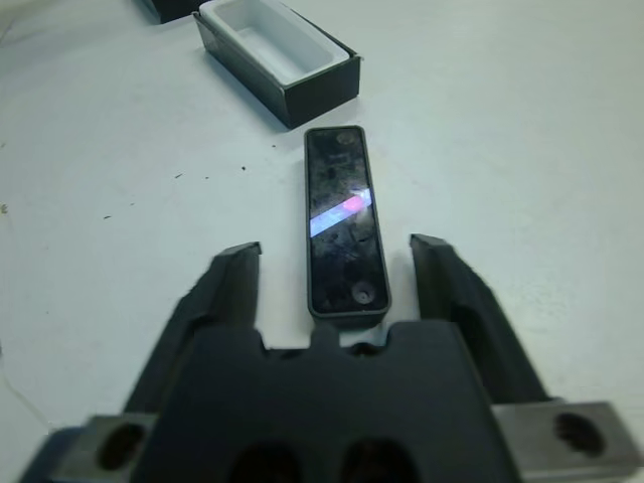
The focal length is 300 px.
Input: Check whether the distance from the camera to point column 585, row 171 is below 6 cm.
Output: no
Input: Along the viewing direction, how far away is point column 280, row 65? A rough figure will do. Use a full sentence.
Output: From where the picture was taken, point column 280, row 65 is about 18 cm away.
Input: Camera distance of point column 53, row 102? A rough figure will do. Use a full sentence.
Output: The distance between the lens and point column 53, row 102 is 18 cm.
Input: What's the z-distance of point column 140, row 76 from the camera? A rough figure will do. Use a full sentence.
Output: Point column 140, row 76 sits 19 cm from the camera.
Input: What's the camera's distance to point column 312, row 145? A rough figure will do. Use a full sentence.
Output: Point column 312, row 145 lies at roughly 13 cm from the camera.
